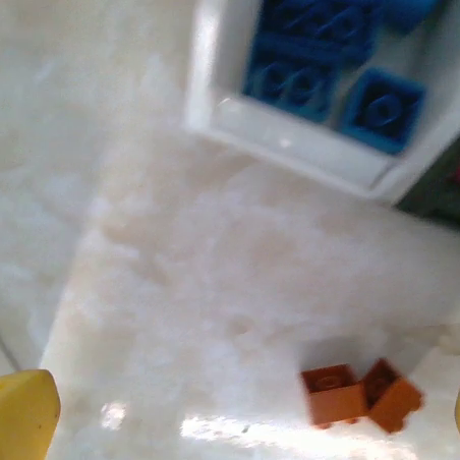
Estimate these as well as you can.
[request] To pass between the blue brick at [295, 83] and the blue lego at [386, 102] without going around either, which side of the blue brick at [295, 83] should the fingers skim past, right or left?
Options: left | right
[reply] right
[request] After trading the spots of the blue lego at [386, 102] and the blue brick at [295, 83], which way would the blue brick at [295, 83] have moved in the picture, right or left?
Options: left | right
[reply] right
